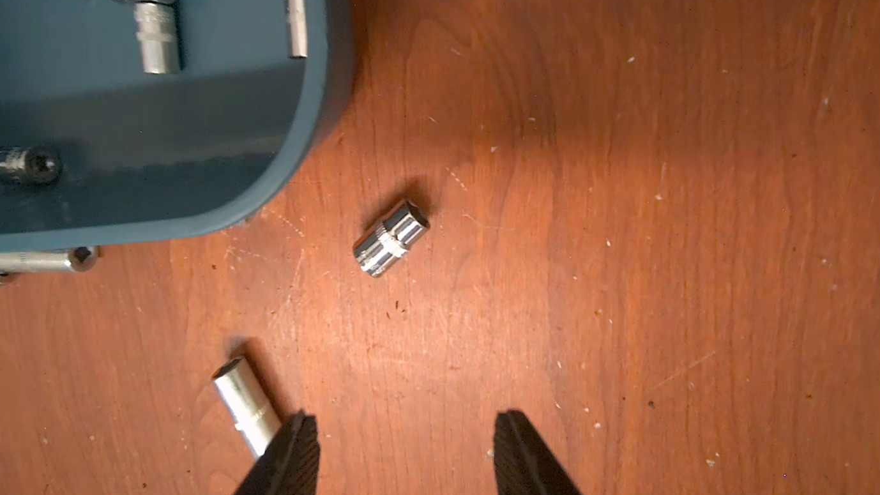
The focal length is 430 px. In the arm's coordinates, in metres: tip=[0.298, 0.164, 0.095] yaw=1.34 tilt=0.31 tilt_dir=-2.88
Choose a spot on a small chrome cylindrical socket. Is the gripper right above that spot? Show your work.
Small chrome cylindrical socket: pixel (401, 227)
Going straight down, the gripper lands at: (448, 288)
Offset right in the image ≈ -0.017 m
Offset up in the image ≈ 0.028 m
Image right, in the arm's axes = (cos(yaw), sin(yaw)) = (cos(1.34), sin(1.34)) = (0.229, 0.973)
Image up, in the arm's axes = (-sin(yaw), cos(yaw)) = (-0.973, 0.229)
Move = offset right * image right + offset up * image up = -0.017 * (0.229, 0.973) + 0.028 * (-0.973, 0.229) = (-0.031, -0.010) m
Target = tip + move = (0.298, 0.164) + (-0.031, -0.010) = (0.267, 0.154) m
Length of the move = sqrt((-0.031)^2 + (-0.010)^2) = 0.033 m
Lined up (within 0.02 m)? 0.033 >= 0.02, so no
